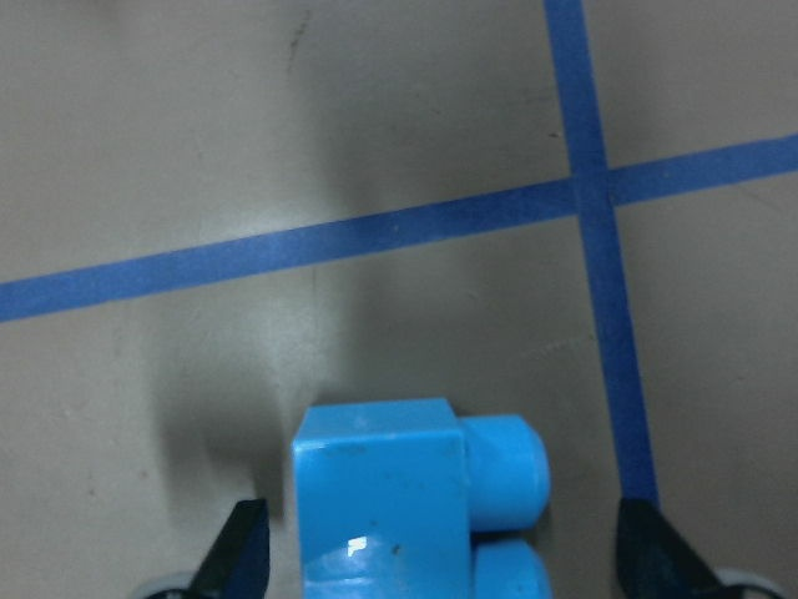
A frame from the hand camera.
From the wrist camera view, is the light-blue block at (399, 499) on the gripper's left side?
Yes
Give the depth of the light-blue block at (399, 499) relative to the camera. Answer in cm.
12.7 centimetres
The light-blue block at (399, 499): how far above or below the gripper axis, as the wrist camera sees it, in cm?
Up: 1.8 centimetres
